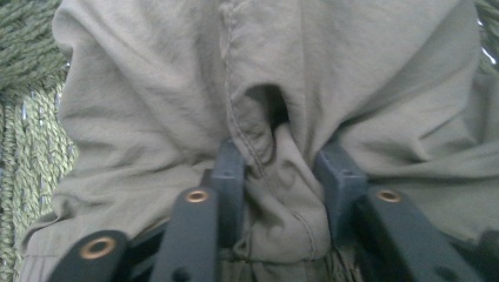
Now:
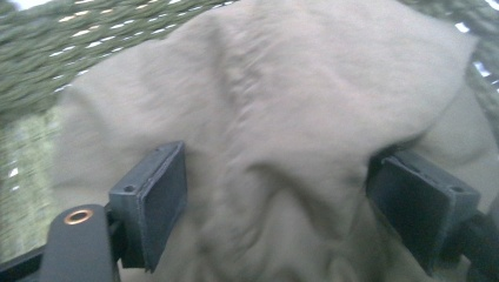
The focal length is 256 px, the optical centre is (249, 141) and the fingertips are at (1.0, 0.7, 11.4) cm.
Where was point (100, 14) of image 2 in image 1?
out of view
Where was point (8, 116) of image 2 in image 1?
[17, 91]
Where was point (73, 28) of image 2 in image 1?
out of view
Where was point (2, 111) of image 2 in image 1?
[9, 84]
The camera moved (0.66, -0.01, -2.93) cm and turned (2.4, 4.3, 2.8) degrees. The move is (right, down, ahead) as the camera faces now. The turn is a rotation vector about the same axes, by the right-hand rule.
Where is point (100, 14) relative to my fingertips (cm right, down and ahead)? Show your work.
In image 1: out of view, so can't triangulate
Estimated depth ≈ 16.8 cm
Right of the camera = (x - centre x) × depth / focal length = (100 - 249) × 16.8 / 256 = -9.8 cm
Down from the camera = (y - centre y) × depth / focal length = (14 - 141) × 16.8 / 256 = -8.3 cm
From the fingertips = (right, down, depth) - fingertips = (-9.8, -8.3, 16.8) - (1.0, 0.7, 11.4) = (-10.8, -9.0, 5.4) cm
Would closing now pinch that exact spot? no
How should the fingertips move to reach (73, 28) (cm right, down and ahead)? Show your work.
In image 1: out of view, so can't triangulate
Estimated depth ≈ 16.8 cm
Right of the camera ≈ -11.7 cm
Down from the camera ≈ -7.5 cm
From the fingertips = (right, down, depth) - fingertips = (-11.7, -7.5, 16.8) - (1.0, 0.7, 11.4) = (-12.7, -8.2, 5.4) cm
Would closing now pinch that exact spot? no
